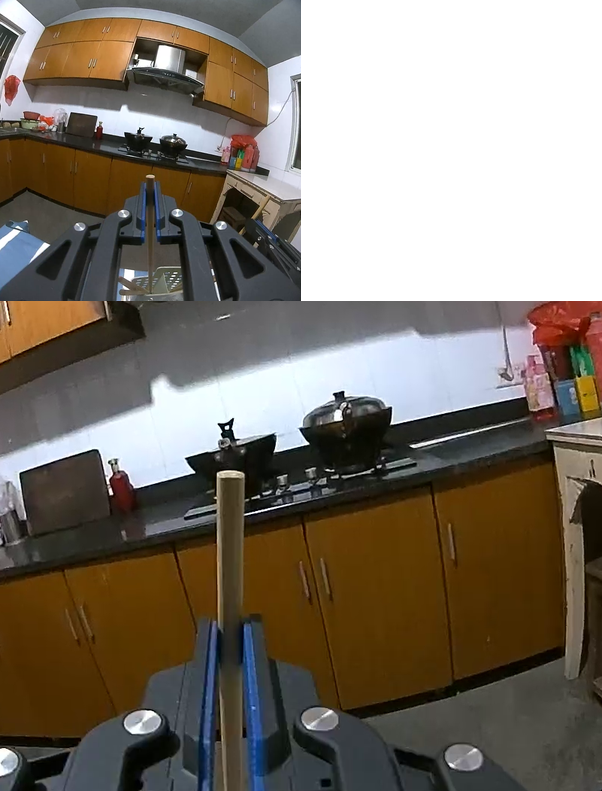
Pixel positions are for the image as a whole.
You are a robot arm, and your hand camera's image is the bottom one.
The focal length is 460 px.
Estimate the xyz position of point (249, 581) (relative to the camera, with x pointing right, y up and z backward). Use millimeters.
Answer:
(-149, -104, -1358)

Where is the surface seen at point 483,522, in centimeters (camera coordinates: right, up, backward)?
(54.9, 6.2, -131.4)

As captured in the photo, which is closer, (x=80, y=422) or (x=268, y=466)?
(x=268, y=466)

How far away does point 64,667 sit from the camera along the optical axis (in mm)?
1443

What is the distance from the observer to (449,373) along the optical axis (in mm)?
1755

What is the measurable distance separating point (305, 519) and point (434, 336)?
3.390 ft

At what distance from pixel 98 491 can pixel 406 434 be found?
1307 mm

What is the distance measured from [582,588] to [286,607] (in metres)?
0.944

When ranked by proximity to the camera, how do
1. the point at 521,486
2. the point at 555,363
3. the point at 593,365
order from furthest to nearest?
the point at 555,363 → the point at 593,365 → the point at 521,486

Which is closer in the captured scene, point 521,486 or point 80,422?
point 521,486

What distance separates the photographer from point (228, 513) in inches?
4.11

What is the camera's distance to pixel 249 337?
1.719 meters

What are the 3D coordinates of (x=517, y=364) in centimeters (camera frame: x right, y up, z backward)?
(96.1, 74.8, -174.1)

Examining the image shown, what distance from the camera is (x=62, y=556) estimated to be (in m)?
1.349

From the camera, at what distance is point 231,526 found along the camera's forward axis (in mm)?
106

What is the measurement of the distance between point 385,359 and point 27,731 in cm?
210.7

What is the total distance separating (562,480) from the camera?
1.206m

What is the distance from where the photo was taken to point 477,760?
70 millimetres

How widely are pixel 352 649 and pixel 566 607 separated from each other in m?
0.745

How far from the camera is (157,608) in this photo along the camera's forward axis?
1.379m

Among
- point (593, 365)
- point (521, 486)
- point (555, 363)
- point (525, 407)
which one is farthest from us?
point (525, 407)

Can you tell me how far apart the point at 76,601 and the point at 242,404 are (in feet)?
3.248
